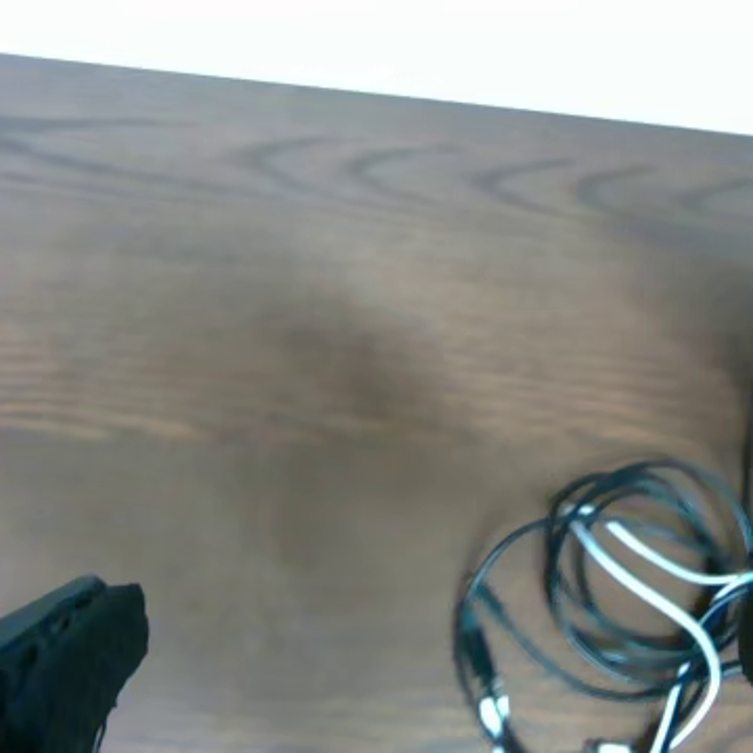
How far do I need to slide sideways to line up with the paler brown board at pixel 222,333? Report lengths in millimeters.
Centering the tool tip on the paler brown board at pixel 222,333 calls for a sideways translation of 160 millimeters left.
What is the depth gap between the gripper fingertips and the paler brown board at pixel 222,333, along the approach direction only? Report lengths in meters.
The gripper's remaining advance to be level with the paler brown board at pixel 222,333 is 0.37 meters.
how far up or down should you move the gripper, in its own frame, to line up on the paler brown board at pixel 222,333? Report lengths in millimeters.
The up/down move of the end effector in its own frame that lines it up with the paler brown board at pixel 222,333 is 112 millimeters down.
